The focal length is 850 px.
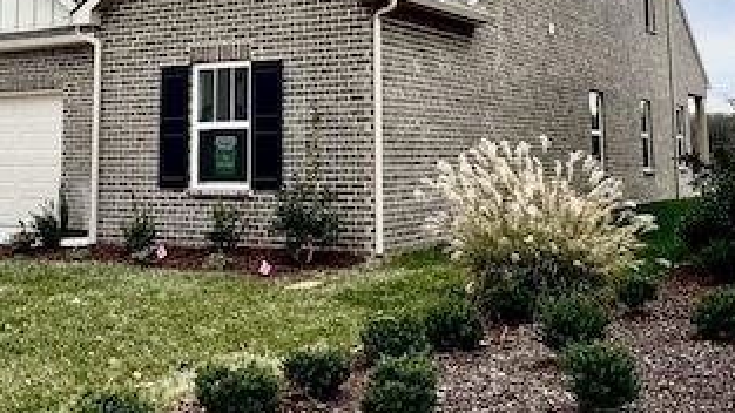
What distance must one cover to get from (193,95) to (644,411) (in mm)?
7919

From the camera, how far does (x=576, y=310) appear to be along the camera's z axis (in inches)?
223

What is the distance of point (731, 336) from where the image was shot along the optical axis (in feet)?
19.8

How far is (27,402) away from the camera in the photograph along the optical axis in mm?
4732

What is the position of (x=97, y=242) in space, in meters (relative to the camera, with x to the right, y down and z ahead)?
(-3.82, 0.52, 11.73)

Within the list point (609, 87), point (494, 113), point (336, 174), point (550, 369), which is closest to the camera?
point (550, 369)

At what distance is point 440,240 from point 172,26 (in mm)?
4646

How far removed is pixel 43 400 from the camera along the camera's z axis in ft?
15.7

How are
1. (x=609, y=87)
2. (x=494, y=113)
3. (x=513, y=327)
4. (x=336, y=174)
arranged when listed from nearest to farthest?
(x=513, y=327) → (x=336, y=174) → (x=494, y=113) → (x=609, y=87)

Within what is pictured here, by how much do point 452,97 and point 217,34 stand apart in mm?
3340

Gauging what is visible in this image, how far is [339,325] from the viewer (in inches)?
266

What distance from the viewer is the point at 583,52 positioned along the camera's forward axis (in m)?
16.3

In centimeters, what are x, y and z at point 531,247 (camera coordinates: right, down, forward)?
(130, 31, 707)

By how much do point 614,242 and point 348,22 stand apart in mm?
4485

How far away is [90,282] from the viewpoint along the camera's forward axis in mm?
8764

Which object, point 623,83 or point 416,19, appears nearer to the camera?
point 416,19

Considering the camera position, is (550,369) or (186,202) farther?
(186,202)

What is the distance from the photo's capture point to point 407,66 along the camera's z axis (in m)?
10.7

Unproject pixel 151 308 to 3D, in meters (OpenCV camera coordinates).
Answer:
(-1.90, 0.89, 7.37)

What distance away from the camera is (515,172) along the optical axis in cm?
834

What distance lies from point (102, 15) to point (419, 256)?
5725 millimetres

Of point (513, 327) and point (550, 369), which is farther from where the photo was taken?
point (513, 327)

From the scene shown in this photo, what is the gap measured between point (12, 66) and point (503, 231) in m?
9.58
